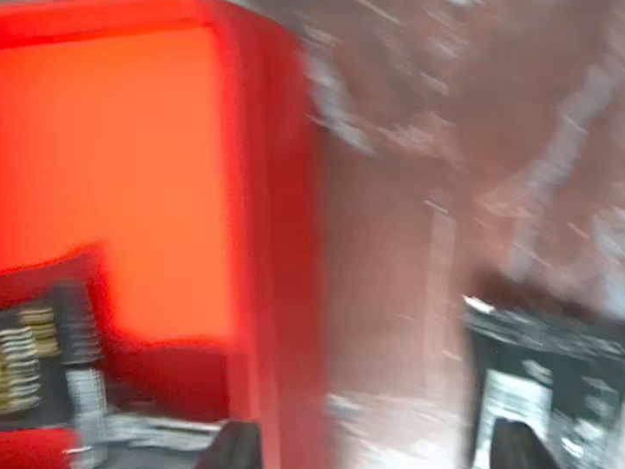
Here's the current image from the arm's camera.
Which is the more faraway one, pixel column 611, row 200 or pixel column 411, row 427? pixel column 411, row 427
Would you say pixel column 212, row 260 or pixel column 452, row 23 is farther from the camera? pixel column 212, row 260
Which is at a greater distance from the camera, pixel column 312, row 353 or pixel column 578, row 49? pixel column 312, row 353
